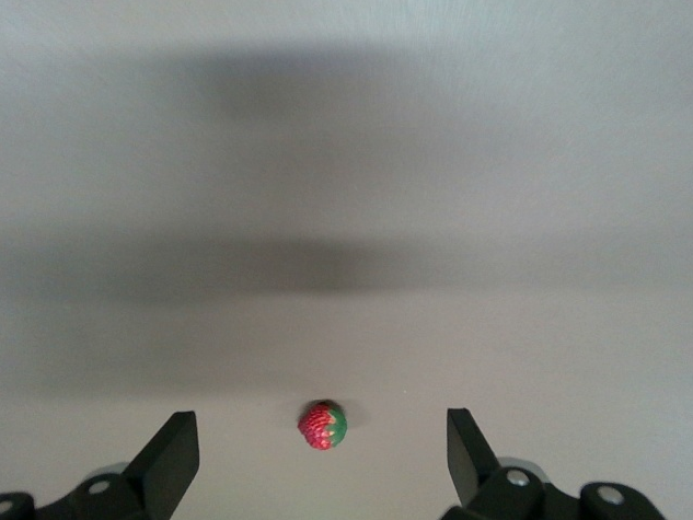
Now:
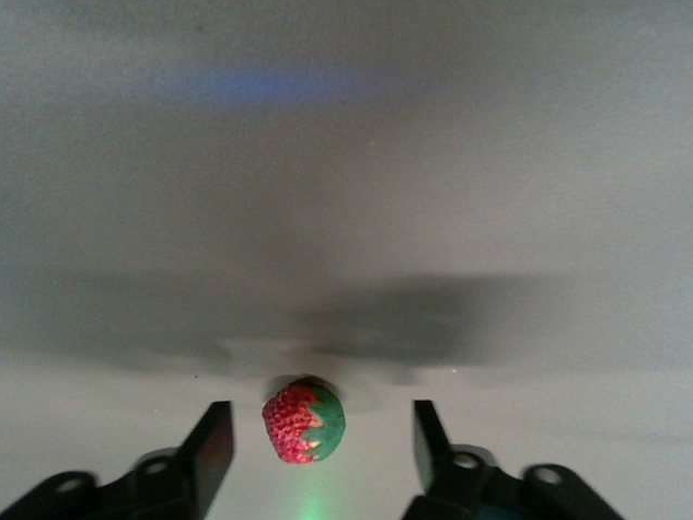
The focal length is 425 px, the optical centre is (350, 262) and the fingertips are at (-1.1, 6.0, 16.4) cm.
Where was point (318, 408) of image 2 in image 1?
[333, 413]
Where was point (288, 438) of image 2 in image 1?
[317, 430]
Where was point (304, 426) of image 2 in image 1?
[326, 423]
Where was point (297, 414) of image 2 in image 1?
[321, 417]
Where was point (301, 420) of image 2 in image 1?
[324, 420]
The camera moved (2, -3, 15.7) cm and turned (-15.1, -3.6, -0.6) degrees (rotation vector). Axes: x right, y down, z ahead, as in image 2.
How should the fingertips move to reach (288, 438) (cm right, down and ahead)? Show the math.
Same point in image 1: (317, 430)
Lens distortion: small
Without the rotation = (317, 430) rotated by (15.1, 3.6, 0.6) degrees = (344, 310)
Parallax in y = 310 - 438 = -128 px
Pixels from centre = 310 - 262 = 48 px
Depth = (focal length · move down - pixels from centre · move ahead) / parallax = (425 · (-3) - 48 · 15.7) / (-128) = (-1275 - 753.6) / (-128) = -2028.6 / (-128) = 15.8 cm
Right of the camera = (x - centre x) · depth / focal length = (288 - 350) · 15.8 / 425 = -2.3 cm
Down from the camera = (y - centre y) · depth / focal length = (438 - 262) · 15.8 / 425 = 6.5 cm
Offset = (right, down, depth) - fingertips = (-2.3, 6.5, 15.8) - (-1.1, 6.0, 16.4) = (-1.2, 0.5, -0.6) cm
Would closing now pinch that exact spot? yes
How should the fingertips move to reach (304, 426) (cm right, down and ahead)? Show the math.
Same point in image 1: (326, 423)
Lens distortion: small
Without the rotation = (326, 423) rotated by (15.1, 3.6, 0.6) degrees = (353, 304)
Parallax in y = 304 - 426 = -122 px
Pixels from centre = 304 - 262 = 42 px
Depth = (focal length · move down - pixels from centre · move ahead) / parallax = (425 · (-3) - 42 · 15.7) / (-122) = (-1275 - 659.4) / (-122) = -1934.4 / (-122) = 15.9 cm
Right of the camera = (x - centre x) · depth / focal length = (304 - 350) · 15.9 / 425 = -1.7 cm
Down from the camera = (y - centre y) · depth / focal length = (426 - 262) · 15.9 / 425 = 6.1 cm
Offset = (right, down, depth) - fingertips = (-1.7, 6.1, 15.9) - (-1.1, 6.0, 16.4) = (-0.6, 0.1, -0.5) cm
Would closing now pinch that exact spot? yes
